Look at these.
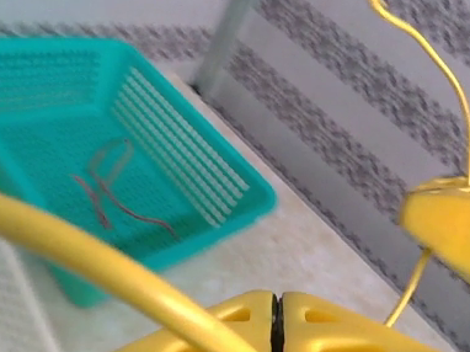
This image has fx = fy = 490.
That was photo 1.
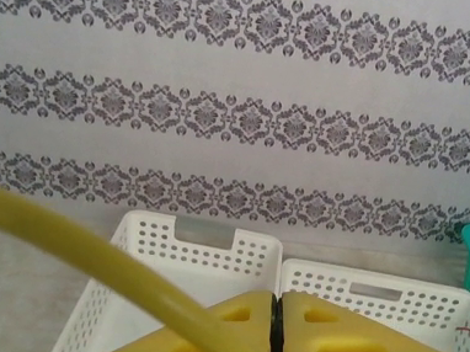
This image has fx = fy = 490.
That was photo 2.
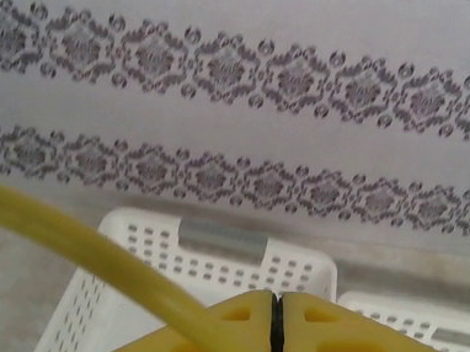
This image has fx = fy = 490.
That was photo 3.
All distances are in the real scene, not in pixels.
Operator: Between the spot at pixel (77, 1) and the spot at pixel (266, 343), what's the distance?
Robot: 36.1 centimeters
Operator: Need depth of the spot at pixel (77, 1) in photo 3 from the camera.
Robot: 37.2 centimeters
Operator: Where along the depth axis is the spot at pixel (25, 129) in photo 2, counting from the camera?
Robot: 66.1 centimeters
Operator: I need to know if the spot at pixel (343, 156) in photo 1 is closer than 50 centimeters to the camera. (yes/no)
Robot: no
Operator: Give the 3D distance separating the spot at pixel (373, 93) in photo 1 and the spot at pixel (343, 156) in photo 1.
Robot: 12.1 centimeters
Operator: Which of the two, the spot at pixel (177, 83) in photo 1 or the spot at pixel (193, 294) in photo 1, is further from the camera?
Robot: the spot at pixel (177, 83) in photo 1
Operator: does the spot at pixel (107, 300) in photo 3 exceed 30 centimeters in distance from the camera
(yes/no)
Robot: yes
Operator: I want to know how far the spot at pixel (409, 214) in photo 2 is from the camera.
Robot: 73.0 centimeters
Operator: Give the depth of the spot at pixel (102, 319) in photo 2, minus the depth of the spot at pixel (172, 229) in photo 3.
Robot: 16.3 centimeters
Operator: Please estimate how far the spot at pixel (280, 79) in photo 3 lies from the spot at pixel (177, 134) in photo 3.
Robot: 11.5 centimeters
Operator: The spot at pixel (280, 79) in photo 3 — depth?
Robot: 40.8 centimeters
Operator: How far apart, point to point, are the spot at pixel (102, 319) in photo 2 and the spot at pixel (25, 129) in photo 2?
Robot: 26.8 centimeters
